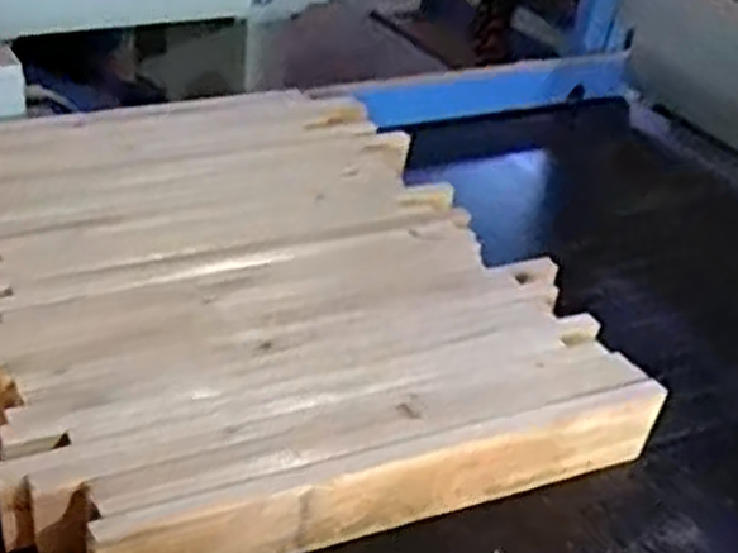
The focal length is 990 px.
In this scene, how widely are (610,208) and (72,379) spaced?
0.82m

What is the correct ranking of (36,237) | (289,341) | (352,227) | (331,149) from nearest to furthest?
(289,341), (36,237), (352,227), (331,149)

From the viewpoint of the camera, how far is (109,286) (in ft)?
2.90

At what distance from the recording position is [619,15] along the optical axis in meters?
1.55

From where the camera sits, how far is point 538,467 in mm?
835

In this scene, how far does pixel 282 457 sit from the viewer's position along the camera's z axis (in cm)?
73.1

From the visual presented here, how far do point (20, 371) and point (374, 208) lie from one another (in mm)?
440

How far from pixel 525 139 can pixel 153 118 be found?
0.55 metres

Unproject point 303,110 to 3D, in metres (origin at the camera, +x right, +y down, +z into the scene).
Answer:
(-0.083, -0.202, 1.226)

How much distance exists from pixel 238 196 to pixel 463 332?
302 millimetres

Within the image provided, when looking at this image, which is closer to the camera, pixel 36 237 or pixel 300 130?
pixel 36 237

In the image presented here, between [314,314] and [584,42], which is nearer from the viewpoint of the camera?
[314,314]

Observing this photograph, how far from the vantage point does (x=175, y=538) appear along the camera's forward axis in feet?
2.21

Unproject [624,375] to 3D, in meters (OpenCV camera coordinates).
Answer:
(0.210, 0.083, 0.861)

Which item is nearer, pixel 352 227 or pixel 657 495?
pixel 657 495

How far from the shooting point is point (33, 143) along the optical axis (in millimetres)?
1095

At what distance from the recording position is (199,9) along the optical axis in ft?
6.61

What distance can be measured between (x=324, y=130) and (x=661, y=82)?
599mm

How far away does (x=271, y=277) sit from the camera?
3.058 ft

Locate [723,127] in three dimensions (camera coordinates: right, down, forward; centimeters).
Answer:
(49.5, -20.9, 151.3)

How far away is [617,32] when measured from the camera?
1553 mm

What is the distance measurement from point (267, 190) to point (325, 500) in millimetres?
434

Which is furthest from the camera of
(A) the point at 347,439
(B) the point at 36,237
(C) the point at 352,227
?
(C) the point at 352,227
